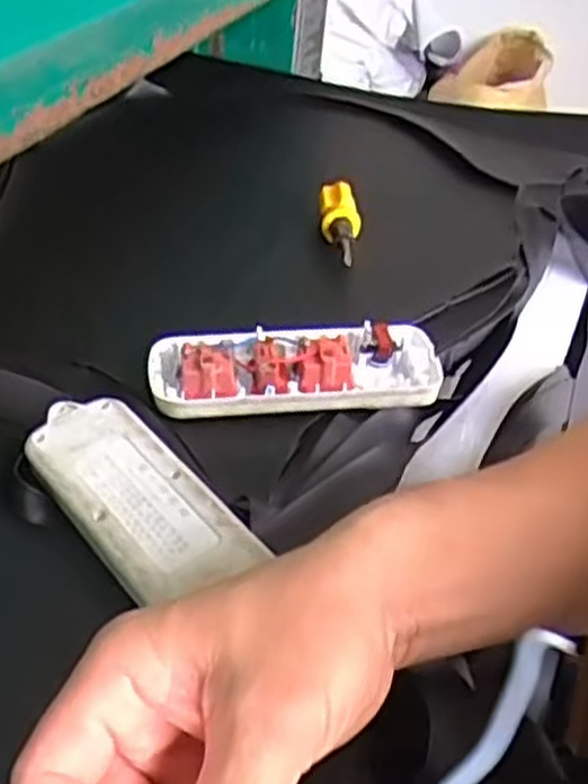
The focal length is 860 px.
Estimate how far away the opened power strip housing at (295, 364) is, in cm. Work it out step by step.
Edges: (147, 377), (441, 362)
Physical size across the view ~ 16.3 cm
Size in the image = sqrt((441 - 147)**2 + (377 - 362)**2) = 294 px
Depth = focal length * physical size / size in the image = 860 * 16.3 / 294 = 47.7 cm
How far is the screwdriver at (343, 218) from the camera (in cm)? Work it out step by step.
Edges: (329, 182), (350, 267)
Physical size across the view ~ 6.1 cm
Size in the image = sqrt((350 - 329)**2 + (267 - 182)**2) = 88 px
Depth = focal length * physical size / size in the image = 860 * 6.1 / 88 = 59.6 cm
